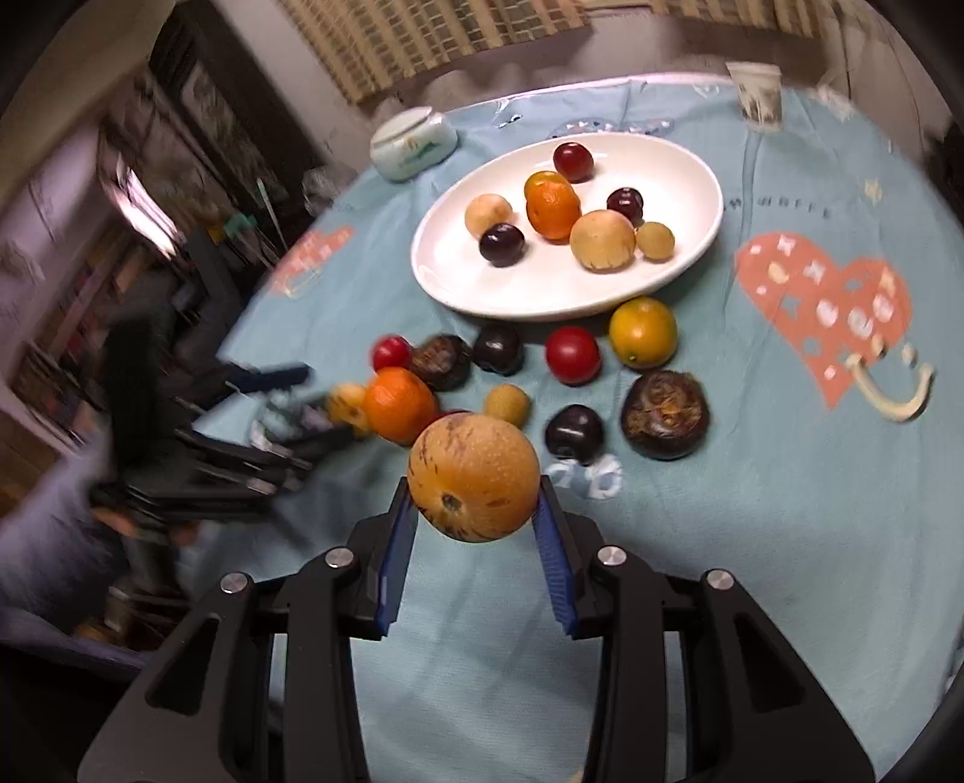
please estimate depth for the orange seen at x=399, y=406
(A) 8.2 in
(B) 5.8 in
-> (A)
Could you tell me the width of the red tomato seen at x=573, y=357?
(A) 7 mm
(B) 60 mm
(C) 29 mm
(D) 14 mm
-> (C)
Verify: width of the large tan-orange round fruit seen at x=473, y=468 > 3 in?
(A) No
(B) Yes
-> (A)
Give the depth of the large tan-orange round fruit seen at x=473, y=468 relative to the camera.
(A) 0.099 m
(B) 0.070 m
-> (A)
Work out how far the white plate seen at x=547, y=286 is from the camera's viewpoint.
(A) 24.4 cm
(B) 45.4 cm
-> (A)
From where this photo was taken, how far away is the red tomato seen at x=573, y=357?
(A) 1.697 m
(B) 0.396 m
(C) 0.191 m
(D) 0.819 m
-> (C)
